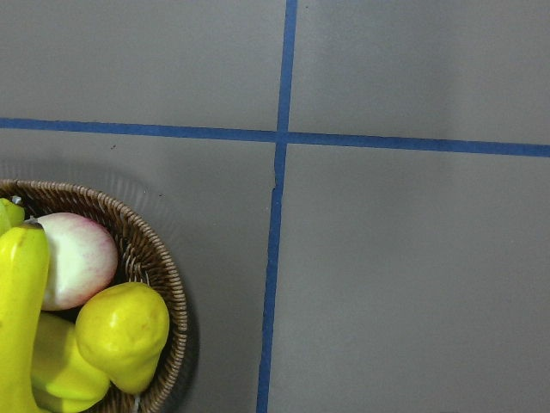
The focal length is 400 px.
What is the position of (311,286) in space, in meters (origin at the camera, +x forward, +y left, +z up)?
(0.356, -0.032, -0.072)

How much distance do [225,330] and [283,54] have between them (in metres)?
0.256

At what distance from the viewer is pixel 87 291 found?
0.313 m

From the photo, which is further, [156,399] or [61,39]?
[61,39]

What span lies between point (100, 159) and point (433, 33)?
1.058 ft

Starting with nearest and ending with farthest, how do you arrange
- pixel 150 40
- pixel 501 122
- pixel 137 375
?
pixel 137 375 → pixel 501 122 → pixel 150 40

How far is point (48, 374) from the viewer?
310mm

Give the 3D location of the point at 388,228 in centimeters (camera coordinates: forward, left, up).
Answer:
(34.8, -9.8, -2.0)

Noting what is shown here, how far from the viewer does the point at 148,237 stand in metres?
0.326

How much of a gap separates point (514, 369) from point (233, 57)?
36.7 centimetres

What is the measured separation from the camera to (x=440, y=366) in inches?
13.57

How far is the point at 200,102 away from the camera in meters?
0.366

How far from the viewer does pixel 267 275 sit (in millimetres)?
360

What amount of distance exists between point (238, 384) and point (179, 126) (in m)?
0.244

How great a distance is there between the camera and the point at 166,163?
0.370 meters

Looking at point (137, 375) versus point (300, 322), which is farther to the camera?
point (300, 322)

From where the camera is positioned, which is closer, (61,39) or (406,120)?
(406,120)

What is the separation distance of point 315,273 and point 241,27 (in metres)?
0.232

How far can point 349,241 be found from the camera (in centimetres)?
35.2

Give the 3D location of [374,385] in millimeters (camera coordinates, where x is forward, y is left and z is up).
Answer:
(351, -87, -159)

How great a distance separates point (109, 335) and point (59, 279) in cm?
5.9

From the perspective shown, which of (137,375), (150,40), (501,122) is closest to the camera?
(137,375)

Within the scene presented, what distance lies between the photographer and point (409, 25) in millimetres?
344
